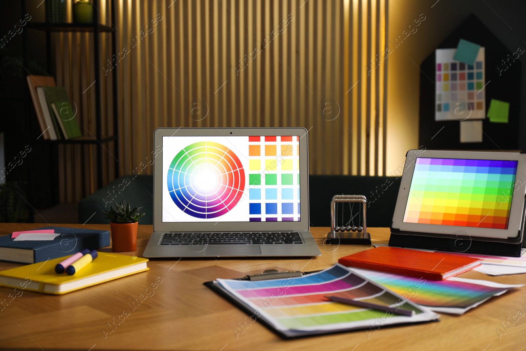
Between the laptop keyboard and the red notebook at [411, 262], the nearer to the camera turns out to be the red notebook.
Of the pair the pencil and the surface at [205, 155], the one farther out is the surface at [205, 155].
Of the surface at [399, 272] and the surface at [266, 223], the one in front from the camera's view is the surface at [399, 272].
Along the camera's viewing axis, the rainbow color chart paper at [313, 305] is 3.5 ft out.
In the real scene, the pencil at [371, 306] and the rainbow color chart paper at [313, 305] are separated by 0.3 ft, point to point.
